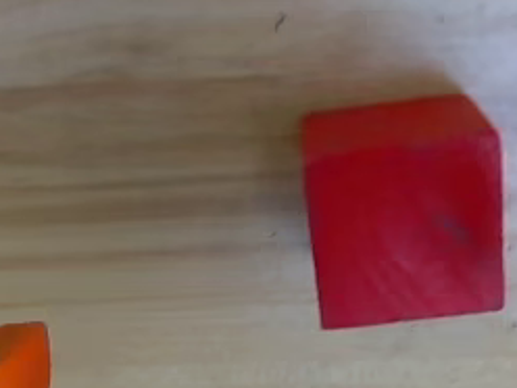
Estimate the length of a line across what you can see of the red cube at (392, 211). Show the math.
Real size ~ 3.9 cm
Edges: (308, 221), (501, 199)
Size in pixels = sqrt((501 - 308)**2 + (221 - 199)**2) = 194 px
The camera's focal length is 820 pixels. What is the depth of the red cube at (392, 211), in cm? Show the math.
Depth = focal length * real size / size in pixels = 820 * 3.9 / 194 = 16.5 cm
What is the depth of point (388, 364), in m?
0.230
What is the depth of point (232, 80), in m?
0.199
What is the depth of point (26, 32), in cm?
19.7
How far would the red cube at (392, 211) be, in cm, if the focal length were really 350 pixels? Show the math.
Depth = focal length * real size / size in pixels = 350 * 3.9 / 194 = 7.0 cm
